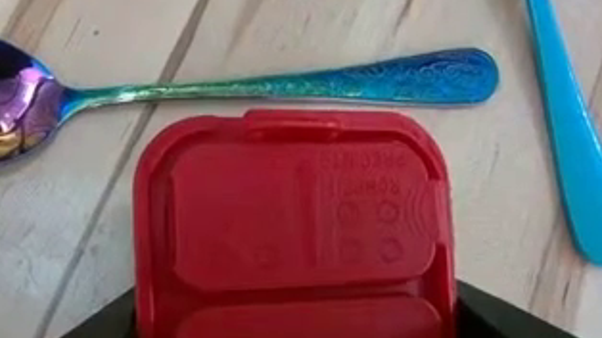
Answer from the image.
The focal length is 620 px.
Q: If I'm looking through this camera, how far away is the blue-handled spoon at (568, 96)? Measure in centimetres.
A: 19.4
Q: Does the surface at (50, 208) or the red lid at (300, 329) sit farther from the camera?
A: surface at (50, 208)
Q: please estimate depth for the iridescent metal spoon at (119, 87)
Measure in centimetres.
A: 16.9
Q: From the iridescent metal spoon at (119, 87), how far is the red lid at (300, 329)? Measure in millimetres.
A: 106
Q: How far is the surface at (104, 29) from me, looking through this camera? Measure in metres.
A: 0.173
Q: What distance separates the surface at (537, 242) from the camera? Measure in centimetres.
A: 18.7
